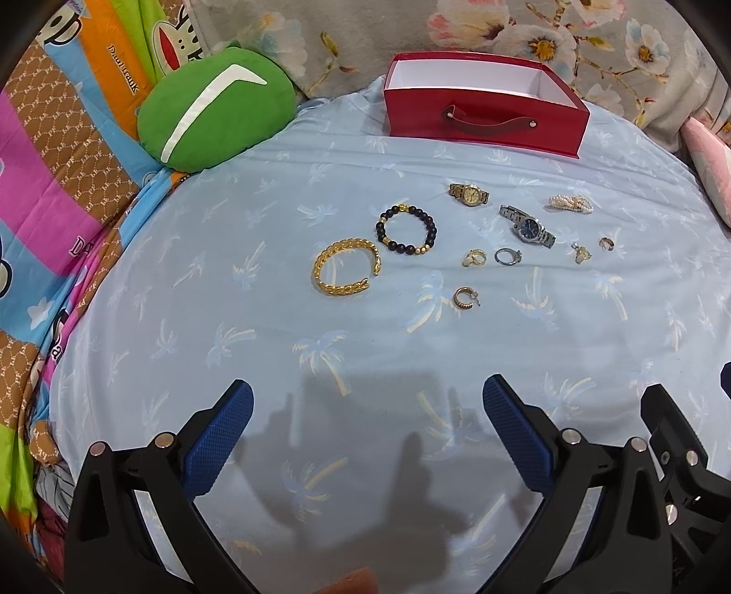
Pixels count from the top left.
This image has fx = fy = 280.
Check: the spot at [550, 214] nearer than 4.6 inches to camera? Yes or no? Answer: No.
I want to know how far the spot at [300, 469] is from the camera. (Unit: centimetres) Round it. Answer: 15 centimetres.
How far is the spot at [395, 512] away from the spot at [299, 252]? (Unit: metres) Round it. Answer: 0.23 metres.
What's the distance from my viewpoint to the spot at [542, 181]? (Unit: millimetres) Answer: 285 millimetres.
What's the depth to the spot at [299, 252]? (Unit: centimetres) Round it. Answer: 26 centimetres.
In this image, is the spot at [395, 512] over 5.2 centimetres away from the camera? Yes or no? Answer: Yes.
